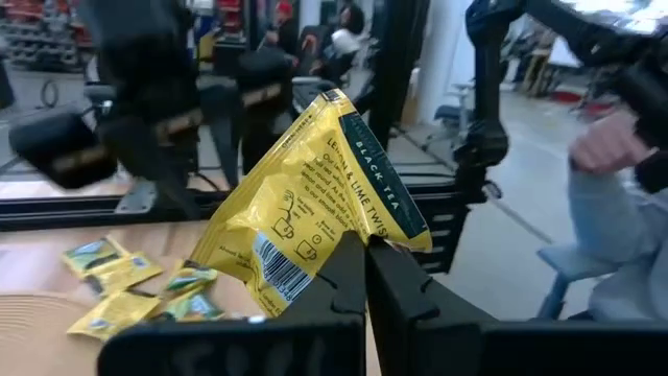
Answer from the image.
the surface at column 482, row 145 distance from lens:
65.7 cm
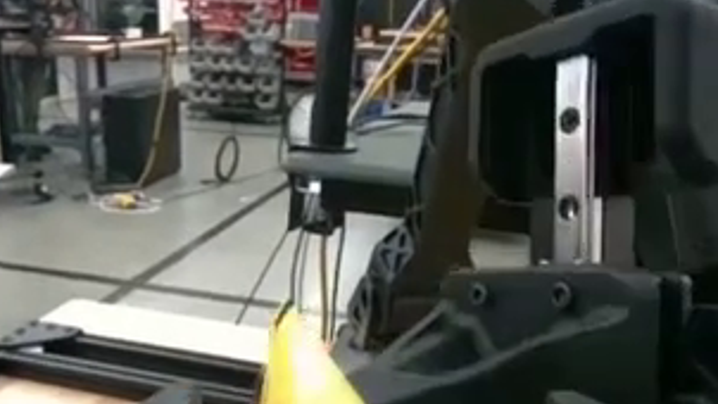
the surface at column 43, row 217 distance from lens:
408.6 cm
